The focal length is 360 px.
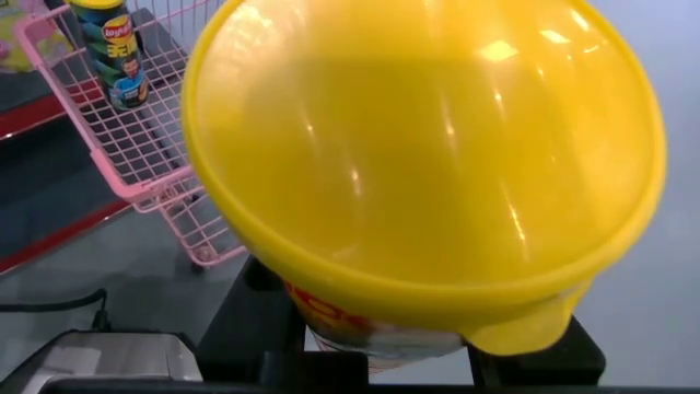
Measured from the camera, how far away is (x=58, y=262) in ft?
3.336

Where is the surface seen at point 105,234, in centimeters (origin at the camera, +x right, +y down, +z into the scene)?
(-71.5, 10.9, 106.0)

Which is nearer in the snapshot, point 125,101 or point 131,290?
point 125,101

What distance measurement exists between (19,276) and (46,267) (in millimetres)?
62

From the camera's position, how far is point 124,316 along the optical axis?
1026 mm

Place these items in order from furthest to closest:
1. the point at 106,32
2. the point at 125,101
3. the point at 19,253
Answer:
the point at 19,253 → the point at 125,101 → the point at 106,32

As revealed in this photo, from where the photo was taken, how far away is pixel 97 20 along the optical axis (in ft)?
1.458

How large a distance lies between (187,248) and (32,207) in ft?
1.345

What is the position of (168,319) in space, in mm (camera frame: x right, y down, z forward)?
(-525, 356, 1055)

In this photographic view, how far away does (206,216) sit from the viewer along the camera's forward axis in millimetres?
1124

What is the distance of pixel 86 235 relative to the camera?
104.8 cm

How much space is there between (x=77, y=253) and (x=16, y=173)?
0.852 feet

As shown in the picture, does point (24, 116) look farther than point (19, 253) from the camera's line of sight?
No

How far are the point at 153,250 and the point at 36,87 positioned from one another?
1.806ft

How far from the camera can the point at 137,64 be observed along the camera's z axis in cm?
53.6

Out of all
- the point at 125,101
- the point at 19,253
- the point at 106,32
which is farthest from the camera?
the point at 19,253

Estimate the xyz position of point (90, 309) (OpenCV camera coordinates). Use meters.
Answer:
(-0.720, 0.312, 1.005)

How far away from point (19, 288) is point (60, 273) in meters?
0.096

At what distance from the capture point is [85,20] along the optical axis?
44.3 cm

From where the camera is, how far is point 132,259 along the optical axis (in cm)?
106.4

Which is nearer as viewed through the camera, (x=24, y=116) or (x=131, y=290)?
(x=24, y=116)

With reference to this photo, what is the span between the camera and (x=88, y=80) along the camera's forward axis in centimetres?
69.4

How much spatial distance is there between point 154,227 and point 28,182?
326mm
